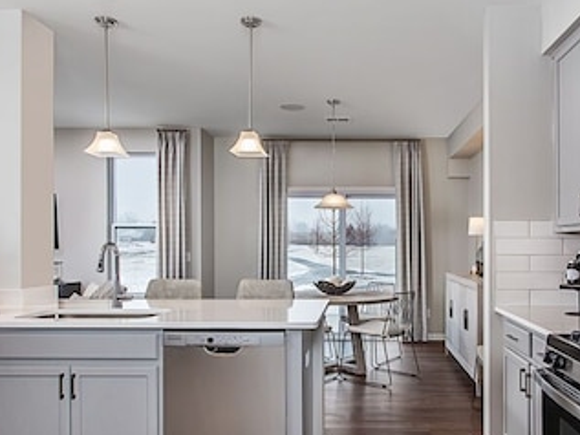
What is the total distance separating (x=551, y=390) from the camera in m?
1.95

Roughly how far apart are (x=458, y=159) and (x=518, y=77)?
4107 mm

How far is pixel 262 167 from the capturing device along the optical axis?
24.9 feet

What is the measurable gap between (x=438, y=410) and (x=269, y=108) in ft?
11.2

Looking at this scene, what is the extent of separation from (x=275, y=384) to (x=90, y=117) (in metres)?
5.01

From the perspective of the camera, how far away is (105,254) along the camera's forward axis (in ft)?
12.1

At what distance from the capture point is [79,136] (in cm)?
760

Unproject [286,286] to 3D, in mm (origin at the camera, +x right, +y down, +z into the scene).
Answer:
(-16, 533, 4586)

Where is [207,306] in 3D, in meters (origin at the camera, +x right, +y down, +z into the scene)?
(-0.47, 0.53, 3.57)

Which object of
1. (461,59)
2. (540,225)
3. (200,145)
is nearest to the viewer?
(540,225)

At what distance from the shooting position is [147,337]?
9.30ft

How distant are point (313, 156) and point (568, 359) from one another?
5946 mm

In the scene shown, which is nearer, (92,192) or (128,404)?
(128,404)

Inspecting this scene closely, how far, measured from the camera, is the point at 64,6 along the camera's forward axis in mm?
3603

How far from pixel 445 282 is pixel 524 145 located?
4050 mm

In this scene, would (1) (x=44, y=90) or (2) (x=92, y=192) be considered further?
(2) (x=92, y=192)

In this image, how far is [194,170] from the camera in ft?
24.0

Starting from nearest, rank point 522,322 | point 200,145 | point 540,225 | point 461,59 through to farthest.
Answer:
point 522,322 < point 540,225 < point 461,59 < point 200,145

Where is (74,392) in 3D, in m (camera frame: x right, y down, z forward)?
(-1.00, 0.82, 2.86)

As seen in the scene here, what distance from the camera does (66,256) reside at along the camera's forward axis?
752 centimetres

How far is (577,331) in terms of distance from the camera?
2208mm

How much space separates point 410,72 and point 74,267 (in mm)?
4846

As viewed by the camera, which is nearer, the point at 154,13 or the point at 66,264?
the point at 154,13
